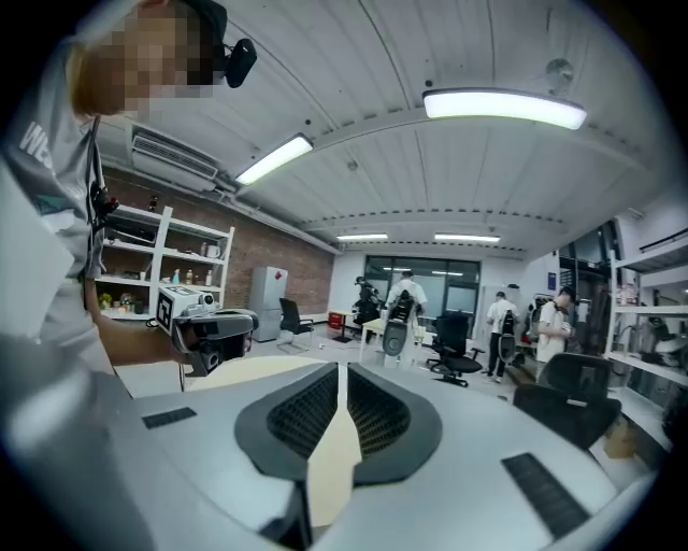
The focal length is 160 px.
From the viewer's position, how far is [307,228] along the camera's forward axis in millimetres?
3962

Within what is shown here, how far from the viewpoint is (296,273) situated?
431.5 centimetres

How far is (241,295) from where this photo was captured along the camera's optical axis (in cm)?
303.9

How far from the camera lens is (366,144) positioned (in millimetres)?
1477

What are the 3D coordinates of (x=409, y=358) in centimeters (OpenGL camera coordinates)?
(93.1, -104.6, -203.9)

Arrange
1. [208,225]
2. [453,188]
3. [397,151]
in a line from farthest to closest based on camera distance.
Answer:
[208,225] → [453,188] → [397,151]

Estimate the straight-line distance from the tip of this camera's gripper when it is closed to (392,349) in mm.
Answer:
2041

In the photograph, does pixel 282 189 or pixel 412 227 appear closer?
pixel 282 189

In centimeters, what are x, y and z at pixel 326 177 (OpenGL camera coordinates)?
(-23.4, 159.1, -216.3)

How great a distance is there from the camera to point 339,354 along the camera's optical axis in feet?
9.931

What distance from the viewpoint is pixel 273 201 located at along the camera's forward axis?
9.777ft

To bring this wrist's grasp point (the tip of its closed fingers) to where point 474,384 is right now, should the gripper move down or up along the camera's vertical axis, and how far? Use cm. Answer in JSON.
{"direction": "down", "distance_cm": 162.0}

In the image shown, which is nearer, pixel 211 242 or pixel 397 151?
pixel 397 151

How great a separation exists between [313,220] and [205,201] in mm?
2352

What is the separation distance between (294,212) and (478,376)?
5.088m

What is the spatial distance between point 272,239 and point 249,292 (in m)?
1.308

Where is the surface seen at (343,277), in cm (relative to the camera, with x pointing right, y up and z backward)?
(5.2, 21.2, -545.6)

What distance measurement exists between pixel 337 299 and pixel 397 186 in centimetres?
405.3

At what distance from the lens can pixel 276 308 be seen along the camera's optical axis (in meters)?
3.202

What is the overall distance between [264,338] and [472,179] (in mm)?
4301

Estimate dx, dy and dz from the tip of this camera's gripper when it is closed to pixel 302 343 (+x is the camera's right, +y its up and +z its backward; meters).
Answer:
(-0.837, -1.245, -3.214)

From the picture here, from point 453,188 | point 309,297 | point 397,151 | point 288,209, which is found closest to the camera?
point 397,151

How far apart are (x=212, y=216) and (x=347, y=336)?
415.5cm

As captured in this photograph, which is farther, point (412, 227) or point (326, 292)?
point (326, 292)

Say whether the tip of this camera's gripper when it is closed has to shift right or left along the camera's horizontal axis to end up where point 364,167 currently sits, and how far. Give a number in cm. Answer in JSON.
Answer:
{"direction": "right", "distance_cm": 31.0}

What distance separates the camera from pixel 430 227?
318.9 centimetres

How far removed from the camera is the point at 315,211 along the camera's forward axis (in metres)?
3.342
